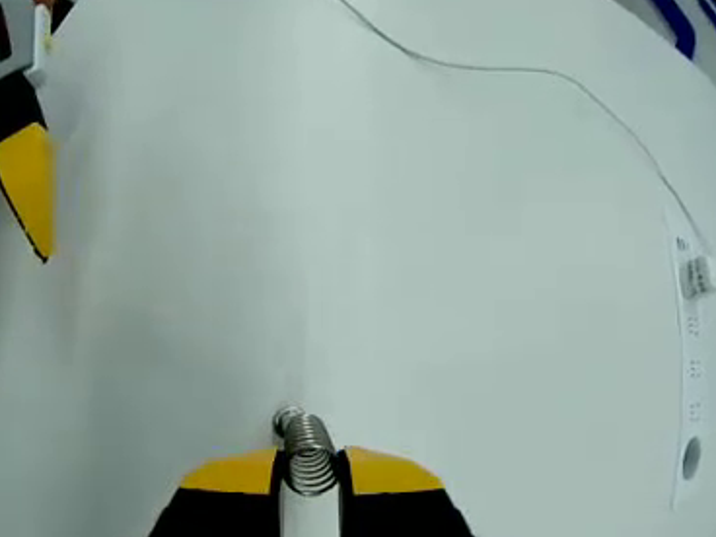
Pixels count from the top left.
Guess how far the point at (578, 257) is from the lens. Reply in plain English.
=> In this image, the depth of the point at (578, 257) is roughly 27.5cm.
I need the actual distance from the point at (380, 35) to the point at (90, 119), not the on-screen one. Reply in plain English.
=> From the point at (380, 35) to the point at (90, 119) it is 22.4cm.
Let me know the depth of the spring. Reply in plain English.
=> The z-distance from the camera to the spring is 11.4cm.
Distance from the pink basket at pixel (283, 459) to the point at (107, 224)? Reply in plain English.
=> I don't see a pink basket.
